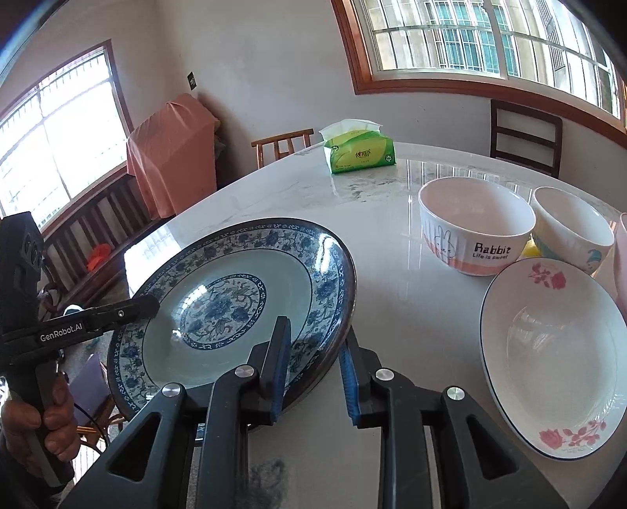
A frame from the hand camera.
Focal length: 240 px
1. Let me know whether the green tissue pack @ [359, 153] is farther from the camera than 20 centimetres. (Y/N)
Y.
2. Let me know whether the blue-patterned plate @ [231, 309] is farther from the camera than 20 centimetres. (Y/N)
N.
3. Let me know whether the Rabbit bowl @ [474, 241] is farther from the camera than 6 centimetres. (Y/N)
Y.
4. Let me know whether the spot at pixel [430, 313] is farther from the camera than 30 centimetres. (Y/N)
N.
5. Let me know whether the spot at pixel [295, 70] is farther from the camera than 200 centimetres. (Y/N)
N.
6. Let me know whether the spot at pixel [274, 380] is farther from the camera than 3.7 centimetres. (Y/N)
Y.
